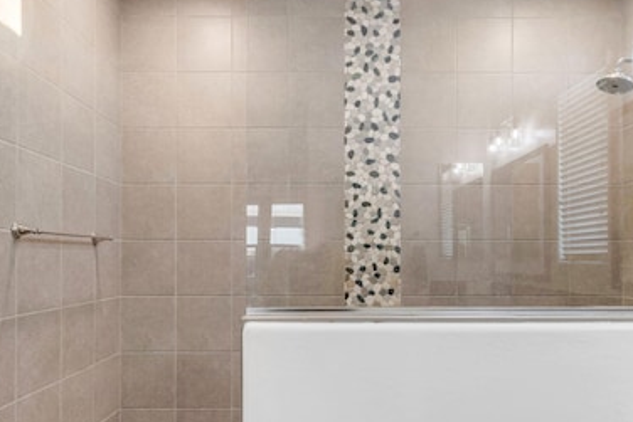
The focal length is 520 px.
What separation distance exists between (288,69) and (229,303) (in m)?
1.55

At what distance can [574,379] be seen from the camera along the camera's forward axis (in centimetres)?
130

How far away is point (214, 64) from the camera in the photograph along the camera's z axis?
2881mm

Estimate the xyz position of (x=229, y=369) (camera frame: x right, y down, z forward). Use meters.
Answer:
(-0.47, 0.86, 2.75)

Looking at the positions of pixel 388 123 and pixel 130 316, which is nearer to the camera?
pixel 388 123

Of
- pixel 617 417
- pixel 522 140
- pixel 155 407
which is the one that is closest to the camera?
pixel 617 417

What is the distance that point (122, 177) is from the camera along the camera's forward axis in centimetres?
283

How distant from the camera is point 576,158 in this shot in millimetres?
1556

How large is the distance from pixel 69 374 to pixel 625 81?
238 centimetres

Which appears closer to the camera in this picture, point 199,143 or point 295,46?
point 295,46

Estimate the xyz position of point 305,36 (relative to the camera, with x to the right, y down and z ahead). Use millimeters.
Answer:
(-31, -515, 1592)

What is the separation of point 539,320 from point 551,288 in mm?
126

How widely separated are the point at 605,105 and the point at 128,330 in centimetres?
242

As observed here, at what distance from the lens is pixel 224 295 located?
278 centimetres

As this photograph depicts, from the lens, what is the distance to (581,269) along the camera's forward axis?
1.49 meters

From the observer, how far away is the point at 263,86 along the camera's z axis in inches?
63.9

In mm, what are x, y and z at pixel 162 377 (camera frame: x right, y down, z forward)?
(-828, 901, 2742)

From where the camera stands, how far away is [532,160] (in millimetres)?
1551

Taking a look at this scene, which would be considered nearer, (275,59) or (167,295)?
(275,59)

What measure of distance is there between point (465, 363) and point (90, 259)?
6.11 feet

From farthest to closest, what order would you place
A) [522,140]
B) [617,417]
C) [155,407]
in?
[155,407] > [522,140] > [617,417]

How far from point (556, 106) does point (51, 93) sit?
1.91 meters

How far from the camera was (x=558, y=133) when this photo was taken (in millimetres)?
1574
